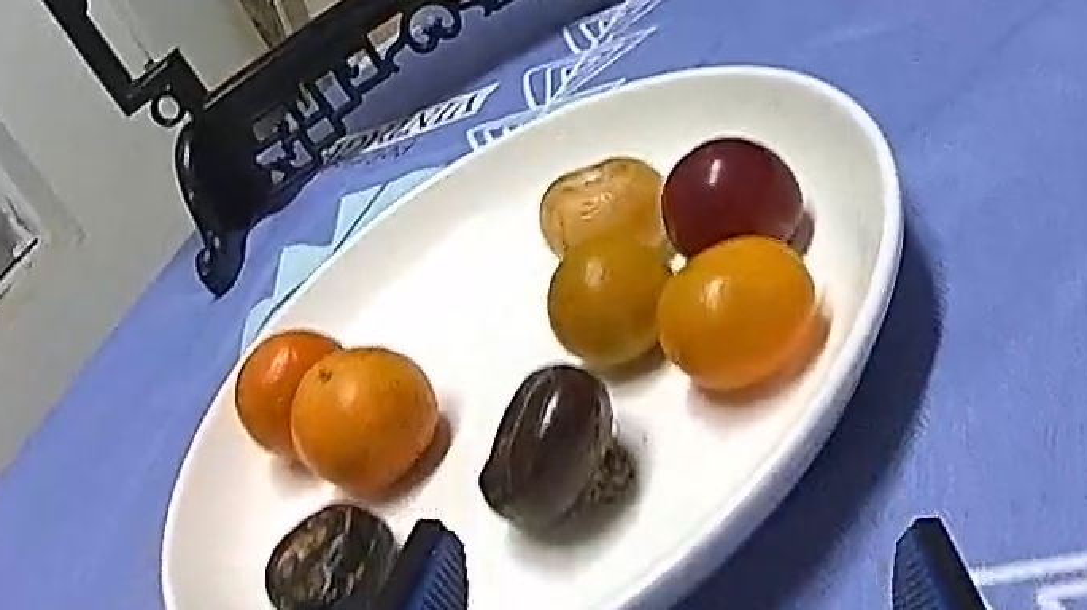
If the robot picked up the glossy orange-yellow tomato seen at <742, 305>, which horizontal direction would it need to carry it to reach the white plate seen at <442, 283>? Left
In the photo, is the dark red tomato seen at <725, 191> further right or further left than the white plate seen at <442, 283>? Right
is the glossy orange-yellow tomato seen at <742, 305> narrow enough for a gripper opening of 7 centimetres? Yes or no? Yes
